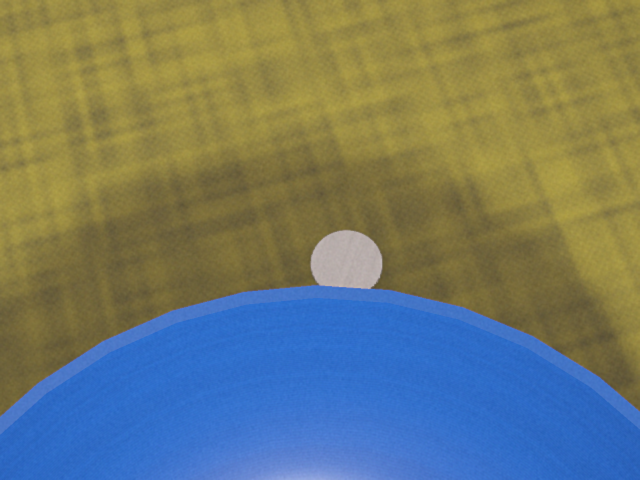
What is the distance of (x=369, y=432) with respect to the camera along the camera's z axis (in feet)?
0.845

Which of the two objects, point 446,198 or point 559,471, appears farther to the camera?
point 446,198

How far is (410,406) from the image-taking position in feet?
0.826

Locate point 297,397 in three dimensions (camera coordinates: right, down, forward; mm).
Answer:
(-5, 38, 253)

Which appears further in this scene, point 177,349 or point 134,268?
point 134,268

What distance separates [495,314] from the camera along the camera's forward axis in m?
0.294

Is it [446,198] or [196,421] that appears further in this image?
[446,198]

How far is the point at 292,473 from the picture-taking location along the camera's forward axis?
0.262 meters

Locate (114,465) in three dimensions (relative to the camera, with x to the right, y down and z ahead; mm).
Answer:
(-49, 53, 246)

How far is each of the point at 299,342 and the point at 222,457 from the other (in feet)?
0.126

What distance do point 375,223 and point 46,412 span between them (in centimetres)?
11.8

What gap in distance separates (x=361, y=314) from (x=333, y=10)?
0.138 meters

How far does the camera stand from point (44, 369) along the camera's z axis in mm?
288

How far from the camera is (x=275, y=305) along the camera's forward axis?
231 mm

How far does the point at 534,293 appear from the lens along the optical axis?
29.6 cm

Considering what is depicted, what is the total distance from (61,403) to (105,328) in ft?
0.220

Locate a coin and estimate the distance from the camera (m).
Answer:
[346,261], 0.299 m

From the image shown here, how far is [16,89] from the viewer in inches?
12.82
